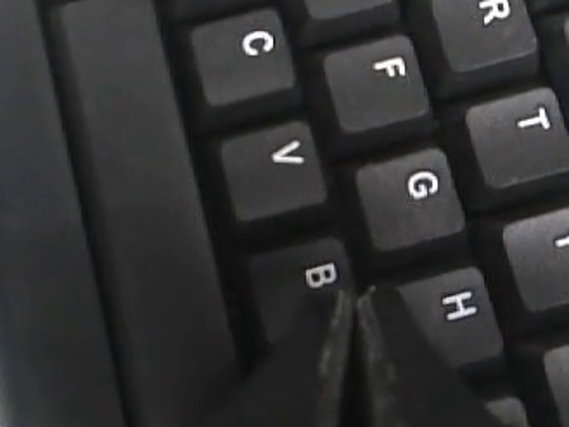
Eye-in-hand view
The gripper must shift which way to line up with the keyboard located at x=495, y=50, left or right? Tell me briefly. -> Right for the keyboard.
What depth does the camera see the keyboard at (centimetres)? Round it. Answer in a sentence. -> It's about 13 centimeters away.
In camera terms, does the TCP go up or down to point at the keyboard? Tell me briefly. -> Direction: up.
